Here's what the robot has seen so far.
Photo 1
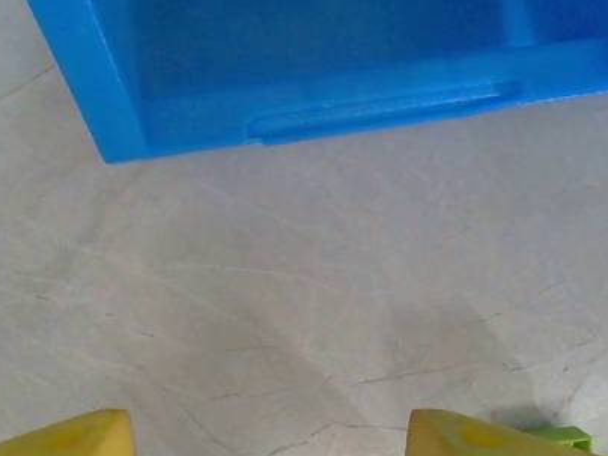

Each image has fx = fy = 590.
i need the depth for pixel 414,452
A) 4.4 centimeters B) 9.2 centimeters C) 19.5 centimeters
B) 9.2 centimeters
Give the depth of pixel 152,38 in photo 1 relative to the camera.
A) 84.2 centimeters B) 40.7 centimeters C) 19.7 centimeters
C) 19.7 centimeters
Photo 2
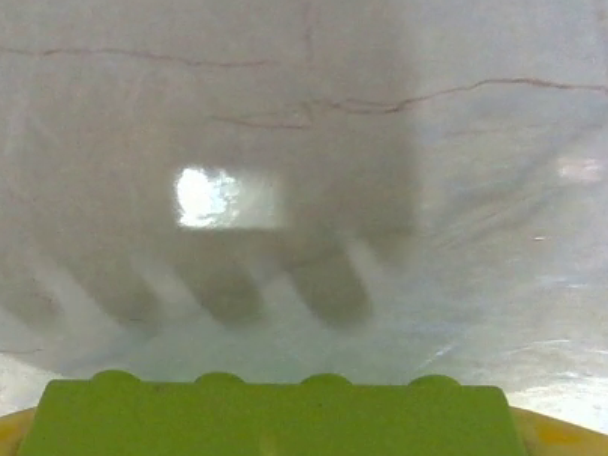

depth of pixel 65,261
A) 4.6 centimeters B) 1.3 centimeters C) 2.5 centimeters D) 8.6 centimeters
D) 8.6 centimeters
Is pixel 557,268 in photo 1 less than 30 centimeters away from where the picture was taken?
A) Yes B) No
A) Yes
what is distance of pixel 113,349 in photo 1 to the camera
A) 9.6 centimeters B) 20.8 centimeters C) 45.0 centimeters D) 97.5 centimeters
B) 20.8 centimeters
